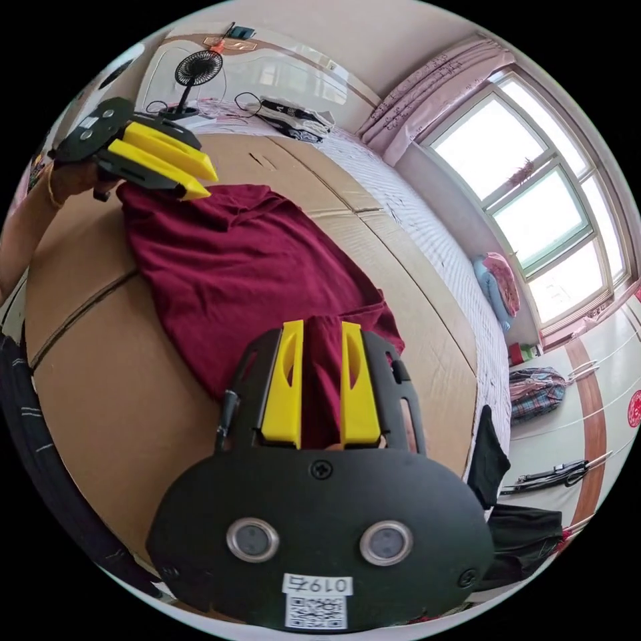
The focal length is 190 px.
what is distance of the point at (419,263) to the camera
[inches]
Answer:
32.9 in
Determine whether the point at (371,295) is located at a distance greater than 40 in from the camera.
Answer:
no
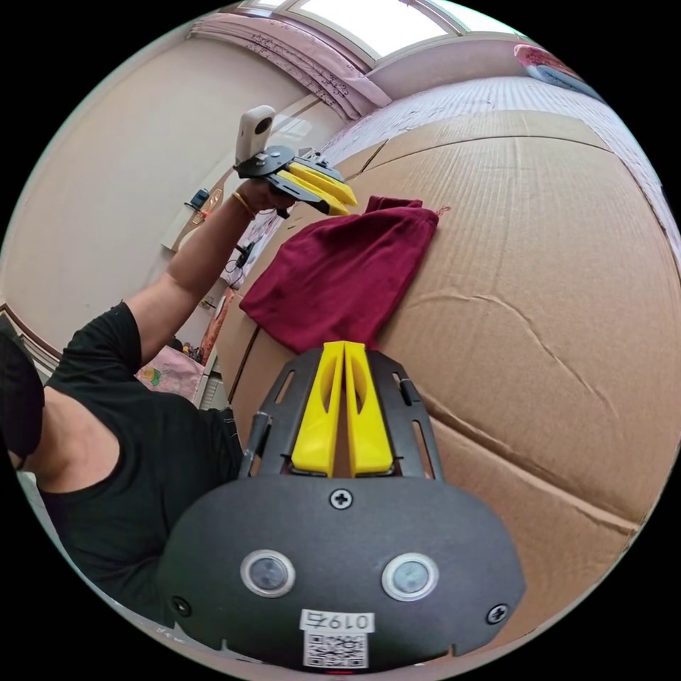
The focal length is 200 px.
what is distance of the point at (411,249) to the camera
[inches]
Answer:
11.6 in
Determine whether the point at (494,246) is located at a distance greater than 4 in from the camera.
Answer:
yes
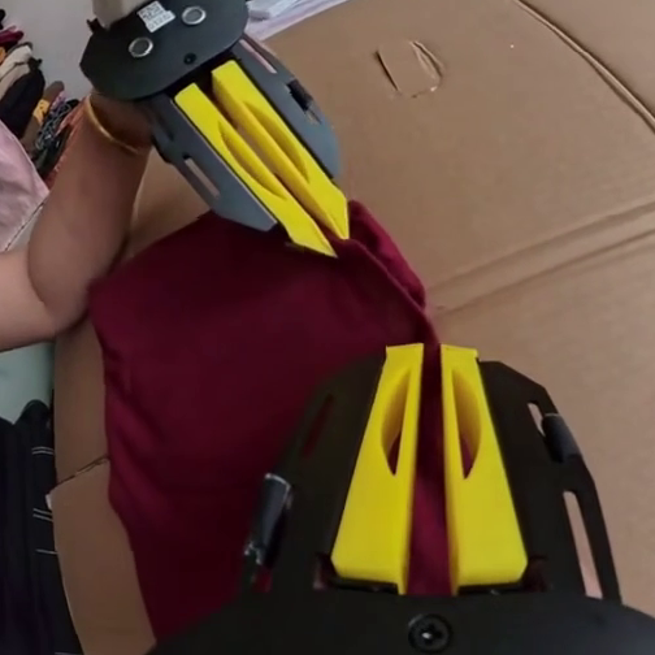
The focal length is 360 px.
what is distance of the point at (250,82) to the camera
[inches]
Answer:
9.8 in
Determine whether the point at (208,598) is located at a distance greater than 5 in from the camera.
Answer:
yes
